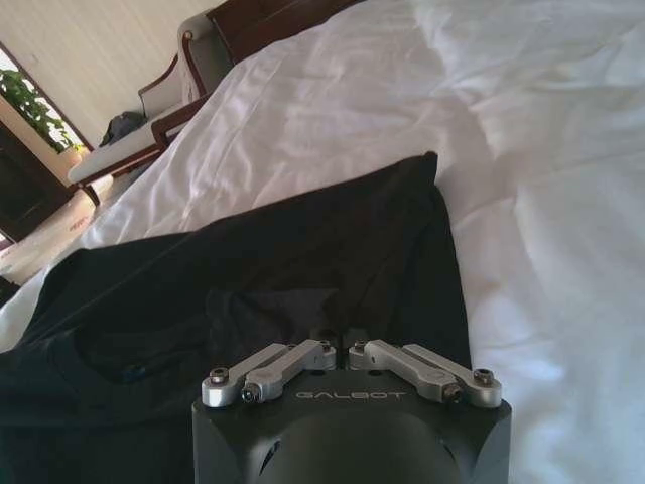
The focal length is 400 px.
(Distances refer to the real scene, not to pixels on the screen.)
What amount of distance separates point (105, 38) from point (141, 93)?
0.524m

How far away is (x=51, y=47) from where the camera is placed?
3.633 m

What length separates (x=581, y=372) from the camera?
0.659ft

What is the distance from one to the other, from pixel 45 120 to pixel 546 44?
5706 millimetres

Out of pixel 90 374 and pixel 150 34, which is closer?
pixel 90 374

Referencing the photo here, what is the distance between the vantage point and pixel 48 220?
14.215ft

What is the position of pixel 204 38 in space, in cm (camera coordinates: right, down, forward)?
(-84.8, -154.1, 291.7)

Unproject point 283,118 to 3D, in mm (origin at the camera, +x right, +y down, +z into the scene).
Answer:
(-64, -238, 739)

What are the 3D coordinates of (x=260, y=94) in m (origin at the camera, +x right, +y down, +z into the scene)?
(-0.136, -0.359, 0.934)

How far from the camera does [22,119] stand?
4567mm

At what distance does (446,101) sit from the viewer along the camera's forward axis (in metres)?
0.516

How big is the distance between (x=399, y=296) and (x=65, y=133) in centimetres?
575.3

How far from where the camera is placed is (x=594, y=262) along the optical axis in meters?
0.233

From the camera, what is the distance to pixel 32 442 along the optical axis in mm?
321

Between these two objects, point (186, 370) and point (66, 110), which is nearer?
point (186, 370)

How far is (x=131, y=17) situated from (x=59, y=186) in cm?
231.8

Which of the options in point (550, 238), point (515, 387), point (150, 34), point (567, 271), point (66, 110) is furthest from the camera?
point (66, 110)

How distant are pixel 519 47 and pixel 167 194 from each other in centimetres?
60.2

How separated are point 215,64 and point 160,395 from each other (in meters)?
3.252

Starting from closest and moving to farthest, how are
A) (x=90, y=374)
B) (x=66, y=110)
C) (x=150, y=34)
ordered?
(x=90, y=374) < (x=150, y=34) < (x=66, y=110)

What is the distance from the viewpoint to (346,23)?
1169 millimetres

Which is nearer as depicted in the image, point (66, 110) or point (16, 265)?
point (16, 265)

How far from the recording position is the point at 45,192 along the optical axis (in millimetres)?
4517
